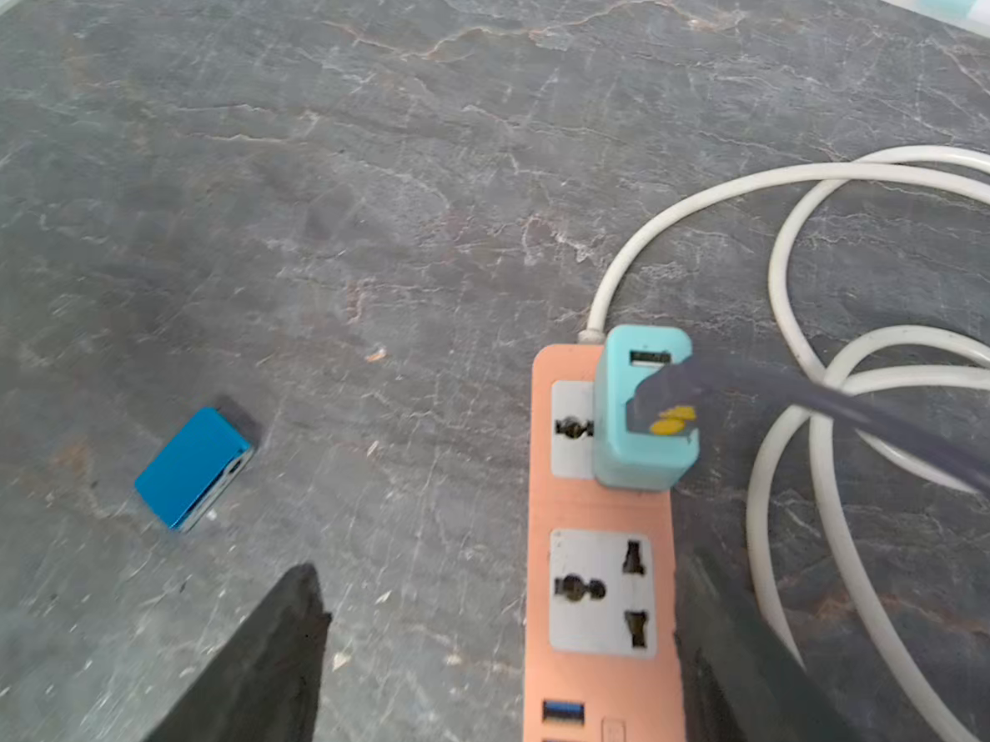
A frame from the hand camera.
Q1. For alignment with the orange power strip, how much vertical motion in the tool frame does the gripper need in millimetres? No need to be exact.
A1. Around 93 mm down, I think.

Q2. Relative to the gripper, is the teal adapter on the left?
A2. no

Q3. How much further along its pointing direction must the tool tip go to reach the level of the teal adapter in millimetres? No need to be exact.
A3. Roughly 59 mm ahead of the tips.

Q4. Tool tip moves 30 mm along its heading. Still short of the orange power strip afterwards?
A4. yes

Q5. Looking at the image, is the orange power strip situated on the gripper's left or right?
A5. Right, no doubt.

